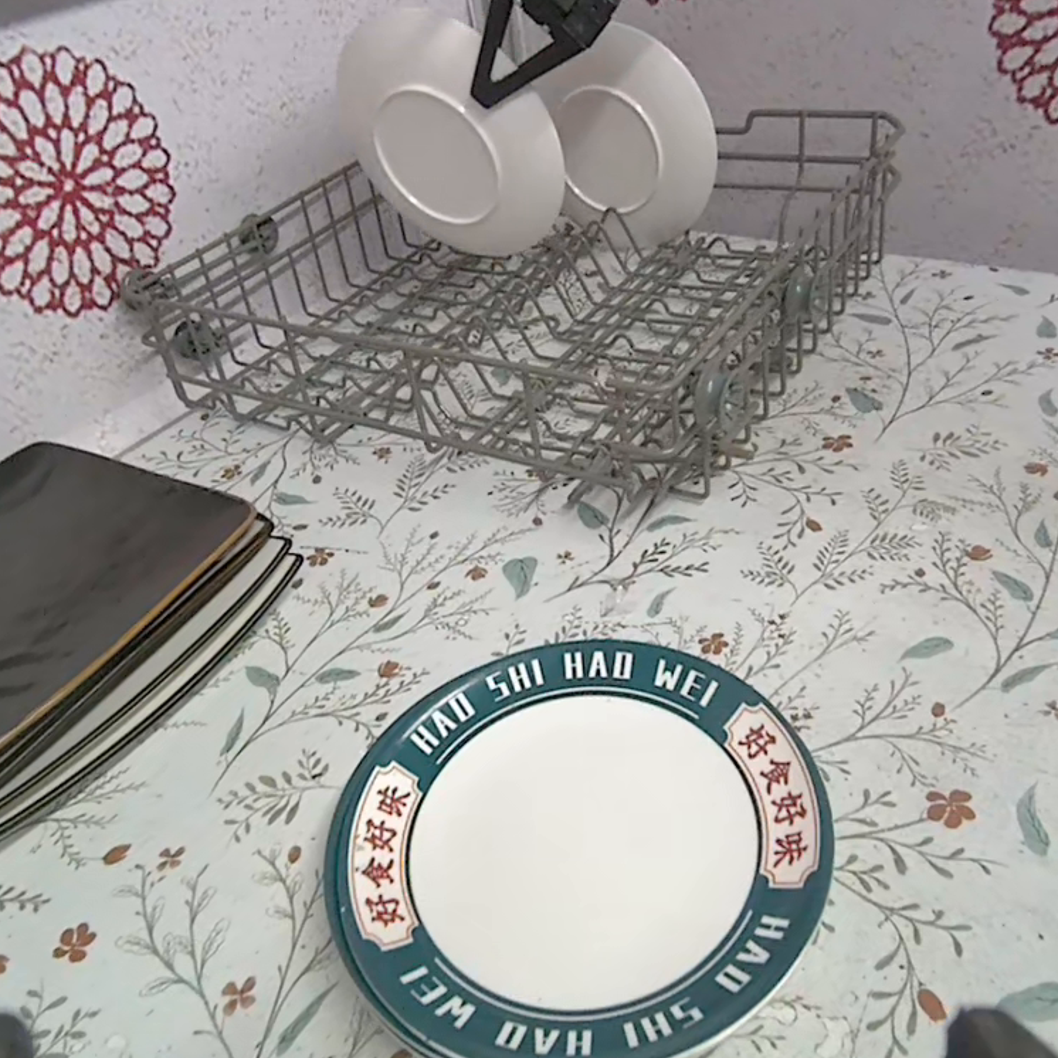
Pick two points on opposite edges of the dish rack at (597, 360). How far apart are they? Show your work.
Physical size ≈ 54.6 cm
Opposite edges: (171, 376), (863, 285)
Size in the image = √((863 − 171)² + (376 − 285)²) = 698 px
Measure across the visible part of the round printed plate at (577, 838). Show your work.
Physical size ≈ 18.2 cm
Opposite edges: (356, 975), (806, 750)
Size in the image = √((806 − 356)² + (975 − 750)²) = 503 px
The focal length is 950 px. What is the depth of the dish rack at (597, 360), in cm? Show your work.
Depth = focal length × physical size / size in the image = 950 × 54.6 / 698 = 74.3 cm
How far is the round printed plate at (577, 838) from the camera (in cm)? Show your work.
Depth = focal length × physical size / size in the image = 950 × 18.2 / 503 = 34.4 cm
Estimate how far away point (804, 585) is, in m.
0.483
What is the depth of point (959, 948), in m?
0.330
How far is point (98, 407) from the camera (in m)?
0.745
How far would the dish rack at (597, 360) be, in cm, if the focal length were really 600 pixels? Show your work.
Depth = focal length × physical size / size in the image = 600 × 54.6 / 698 = 46.9 cm
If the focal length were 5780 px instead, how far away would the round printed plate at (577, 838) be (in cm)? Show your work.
Depth = focal length × physical size / size in the image = 5780 × 18.2 / 503 = 209.1 cm
